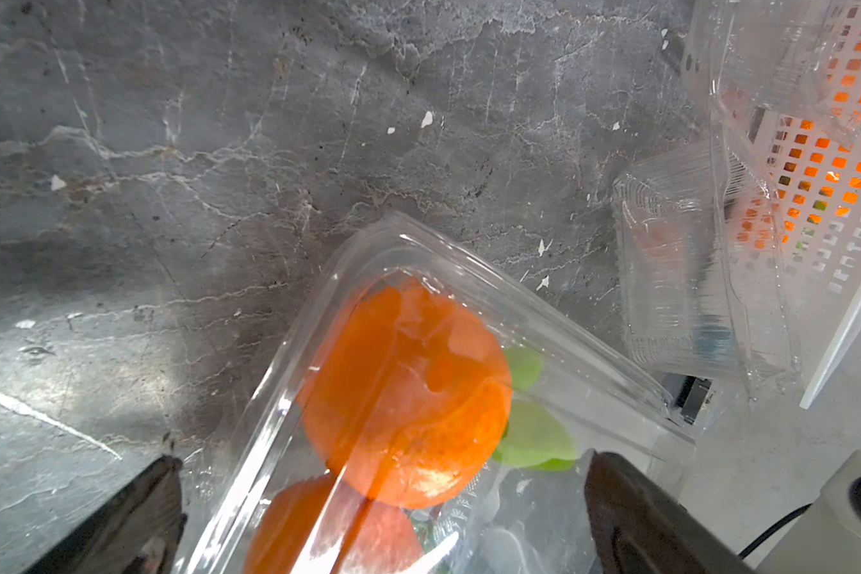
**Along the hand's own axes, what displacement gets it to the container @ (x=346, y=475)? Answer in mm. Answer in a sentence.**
In the end effector's frame, the offset from the fingertips to the container @ (x=346, y=475) is 13 millimetres left, 30 millimetres down and 24 millimetres forward.

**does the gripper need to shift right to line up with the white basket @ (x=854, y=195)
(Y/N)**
Y

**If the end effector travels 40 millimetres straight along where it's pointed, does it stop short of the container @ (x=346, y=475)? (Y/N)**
N

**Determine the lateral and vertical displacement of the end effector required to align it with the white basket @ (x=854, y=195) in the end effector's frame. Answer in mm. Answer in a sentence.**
The in-plane displacement from the gripper axis to the white basket @ (x=854, y=195) amounts to 334 millimetres right and 24 millimetres down.

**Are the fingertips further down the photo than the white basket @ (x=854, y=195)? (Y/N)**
Y.

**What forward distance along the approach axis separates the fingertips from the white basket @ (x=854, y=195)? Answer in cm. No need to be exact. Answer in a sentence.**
In the pointing direction, the distance still to close between the jaws and the white basket @ (x=854, y=195) is 23 centimetres.

